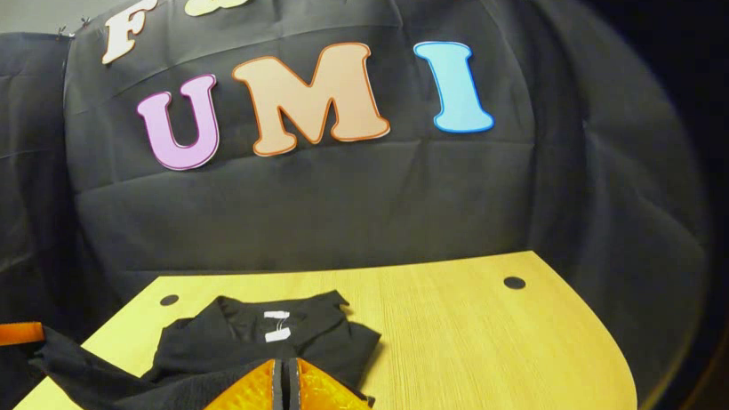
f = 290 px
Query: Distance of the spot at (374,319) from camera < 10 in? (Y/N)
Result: N
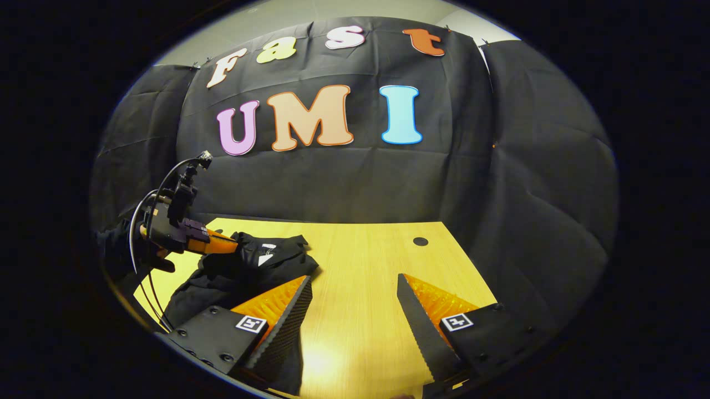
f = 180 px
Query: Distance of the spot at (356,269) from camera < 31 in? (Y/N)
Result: Y
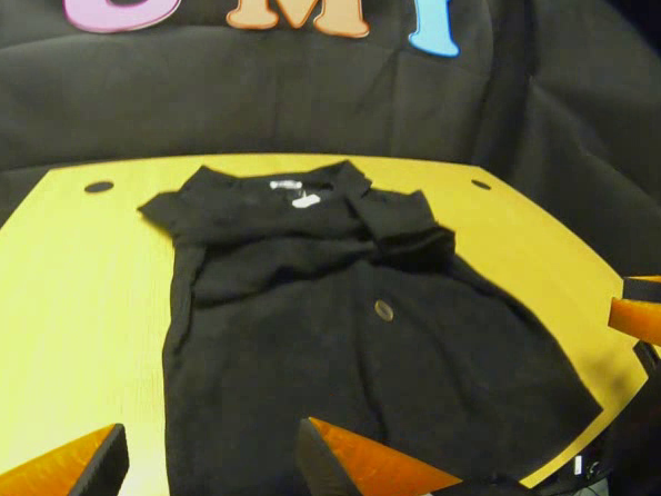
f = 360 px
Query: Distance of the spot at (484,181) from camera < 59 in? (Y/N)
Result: Y
